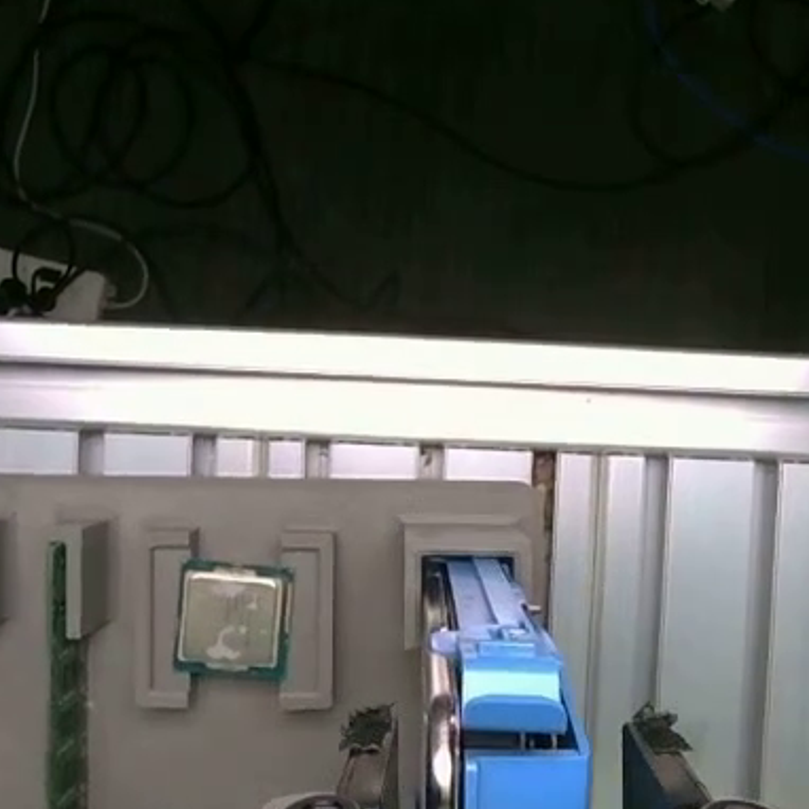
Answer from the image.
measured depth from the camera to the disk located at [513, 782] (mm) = 134
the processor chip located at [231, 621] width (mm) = 35
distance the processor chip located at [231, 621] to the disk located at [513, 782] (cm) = 16.0
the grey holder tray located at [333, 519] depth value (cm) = 28.5
